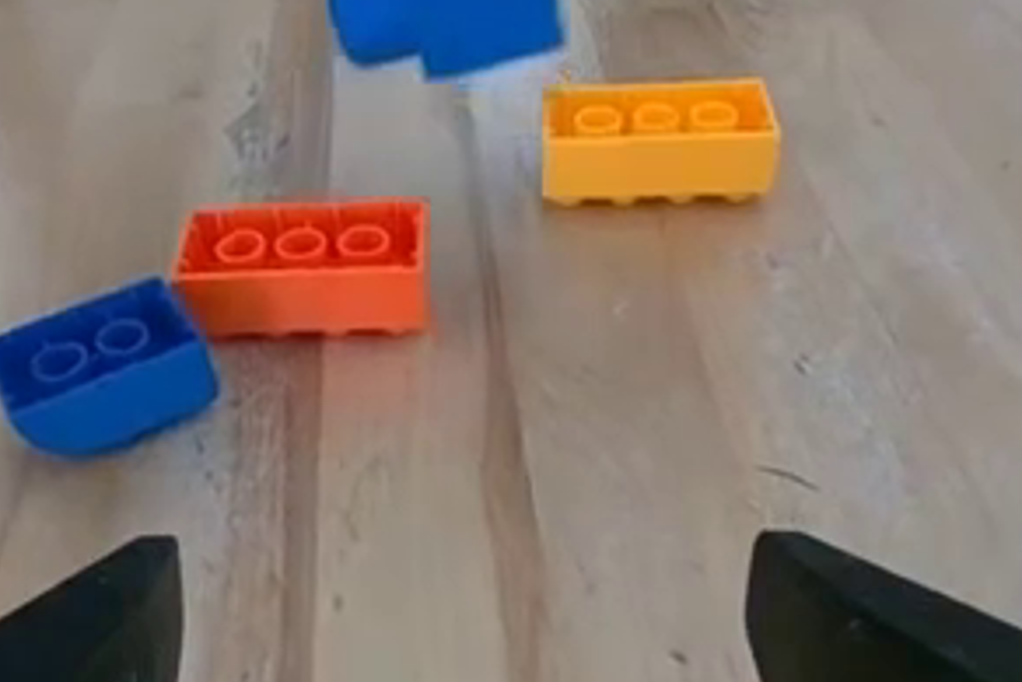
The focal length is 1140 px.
<question>To get to the blue brick at (96,368), must the orange brick at (659,145) move right or left in the picture?
A: left
B: right</question>
<answer>A: left</answer>
<question>Which side of the image would the red brick at (302,267) move toward on its way to the blue brick at (96,368), the left or the right?
A: left
B: right</question>
<answer>A: left</answer>
<question>vertically in the picture, does the orange brick at (659,145) go down or up to reach the blue brick at (96,368)?
A: up
B: down</question>
<answer>B: down</answer>
<question>with the red brick at (302,267) as reference, is the orange brick at (659,145) up or down in the image
A: down
B: up</question>
<answer>B: up</answer>
